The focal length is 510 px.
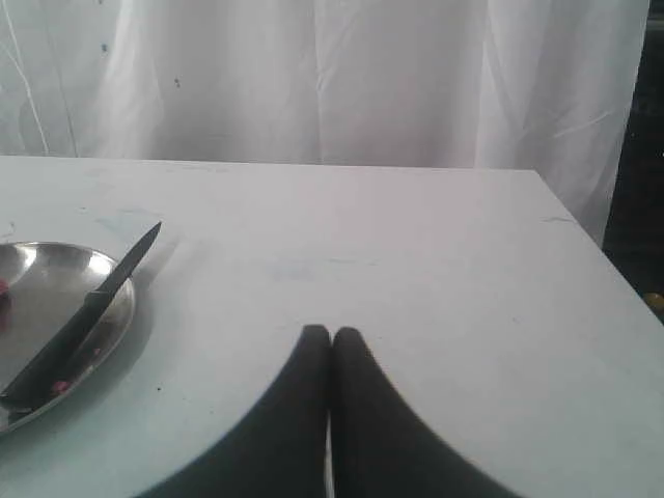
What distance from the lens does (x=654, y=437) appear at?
0.297 metres

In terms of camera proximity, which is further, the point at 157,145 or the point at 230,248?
the point at 157,145

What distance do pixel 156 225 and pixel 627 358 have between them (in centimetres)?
41.3

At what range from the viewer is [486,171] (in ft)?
2.129

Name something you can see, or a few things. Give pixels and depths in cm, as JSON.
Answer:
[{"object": "knife", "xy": [78, 323], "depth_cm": 35.3}]

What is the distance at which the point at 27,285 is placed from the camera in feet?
1.394

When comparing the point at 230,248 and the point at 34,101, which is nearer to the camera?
the point at 230,248

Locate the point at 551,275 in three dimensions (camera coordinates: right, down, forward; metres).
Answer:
(0.189, 0.042, 0.441)

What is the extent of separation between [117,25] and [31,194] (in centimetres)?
24.5

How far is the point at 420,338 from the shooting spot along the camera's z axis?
37.0 cm

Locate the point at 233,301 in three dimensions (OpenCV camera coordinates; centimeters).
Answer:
(-7.8, 6.1, 41.4)

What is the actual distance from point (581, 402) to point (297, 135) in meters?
0.514

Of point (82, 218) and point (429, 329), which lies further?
point (82, 218)

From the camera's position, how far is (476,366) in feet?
1.128

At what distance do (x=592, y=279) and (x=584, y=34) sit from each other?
1.121ft

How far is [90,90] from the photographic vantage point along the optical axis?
0.723 meters

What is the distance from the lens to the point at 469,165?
0.725m

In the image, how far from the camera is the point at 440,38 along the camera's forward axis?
0.648 meters
